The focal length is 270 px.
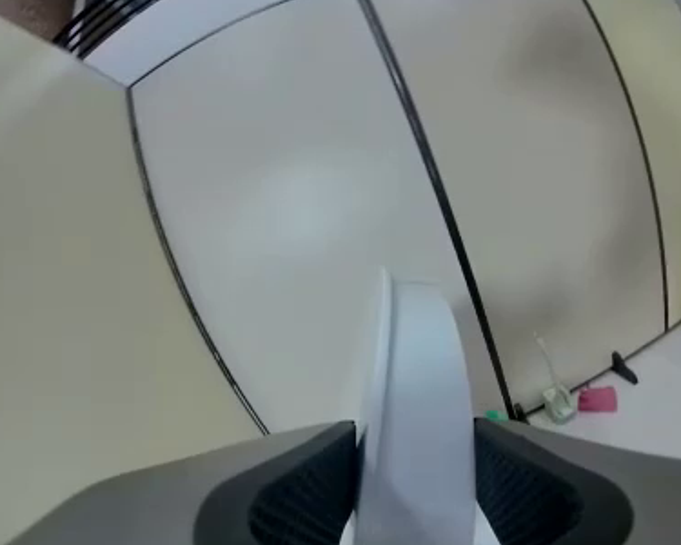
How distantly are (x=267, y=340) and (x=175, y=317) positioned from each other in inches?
11.63

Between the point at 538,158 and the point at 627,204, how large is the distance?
16.66 inches

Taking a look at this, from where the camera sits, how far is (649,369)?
608 mm

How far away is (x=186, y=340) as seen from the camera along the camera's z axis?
32.42 inches

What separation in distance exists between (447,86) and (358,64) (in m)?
0.275

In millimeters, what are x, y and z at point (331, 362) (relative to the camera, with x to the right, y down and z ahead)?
(-36, 288, 872)

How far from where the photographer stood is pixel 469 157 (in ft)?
2.362

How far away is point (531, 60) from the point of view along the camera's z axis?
24.82 inches

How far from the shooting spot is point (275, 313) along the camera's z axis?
34.29 inches

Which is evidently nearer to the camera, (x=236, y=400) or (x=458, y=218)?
(x=458, y=218)

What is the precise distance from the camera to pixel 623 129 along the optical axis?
594mm

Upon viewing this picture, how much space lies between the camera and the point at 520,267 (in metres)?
0.743

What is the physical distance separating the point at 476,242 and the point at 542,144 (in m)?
0.396

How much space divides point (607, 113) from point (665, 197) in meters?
0.438

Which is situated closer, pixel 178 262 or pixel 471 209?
pixel 471 209

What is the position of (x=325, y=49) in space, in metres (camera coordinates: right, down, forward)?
(-0.080, -0.679, 0.737)

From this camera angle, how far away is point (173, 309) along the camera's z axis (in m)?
0.827

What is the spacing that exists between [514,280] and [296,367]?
766mm

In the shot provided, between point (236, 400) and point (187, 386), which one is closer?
point (187, 386)

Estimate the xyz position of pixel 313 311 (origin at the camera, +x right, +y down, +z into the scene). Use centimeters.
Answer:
(-8.5, 11.9, 85.4)

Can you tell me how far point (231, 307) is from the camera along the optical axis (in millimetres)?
889
